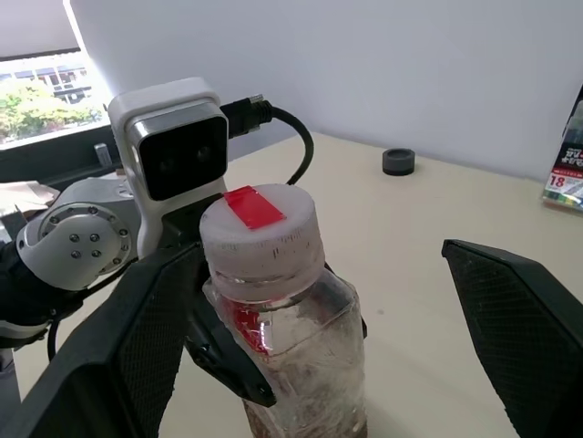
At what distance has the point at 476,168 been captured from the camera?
0.677 metres

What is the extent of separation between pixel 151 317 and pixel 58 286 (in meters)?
0.222

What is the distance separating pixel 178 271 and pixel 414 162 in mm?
708

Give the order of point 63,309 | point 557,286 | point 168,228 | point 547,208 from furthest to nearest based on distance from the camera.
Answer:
point 547,208
point 63,309
point 168,228
point 557,286

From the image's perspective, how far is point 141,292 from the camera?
69mm

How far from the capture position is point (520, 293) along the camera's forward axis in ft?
0.232

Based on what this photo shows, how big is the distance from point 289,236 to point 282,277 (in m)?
0.014

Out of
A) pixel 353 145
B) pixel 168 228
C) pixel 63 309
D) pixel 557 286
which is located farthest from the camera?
pixel 353 145

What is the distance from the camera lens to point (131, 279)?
2.91 inches

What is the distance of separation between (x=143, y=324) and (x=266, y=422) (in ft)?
0.471

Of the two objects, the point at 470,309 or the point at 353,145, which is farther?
the point at 353,145

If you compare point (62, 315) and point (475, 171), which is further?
point (475, 171)

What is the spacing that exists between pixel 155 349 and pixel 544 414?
7.3cm

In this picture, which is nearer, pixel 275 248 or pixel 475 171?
pixel 275 248

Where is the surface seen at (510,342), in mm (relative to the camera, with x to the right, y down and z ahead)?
(47, 26, 74)

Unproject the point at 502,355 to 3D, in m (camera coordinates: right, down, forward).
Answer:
(0.046, 0.029, 0.076)

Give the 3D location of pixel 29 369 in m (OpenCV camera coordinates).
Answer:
(-0.282, 0.164, 0.389)

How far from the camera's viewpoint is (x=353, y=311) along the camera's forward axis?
0.150 metres

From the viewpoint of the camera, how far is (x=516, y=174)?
2.075ft

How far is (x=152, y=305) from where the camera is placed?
2.71 inches

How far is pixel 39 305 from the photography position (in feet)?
0.813

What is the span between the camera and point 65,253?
0.785 feet

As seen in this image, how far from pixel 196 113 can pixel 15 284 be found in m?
0.189
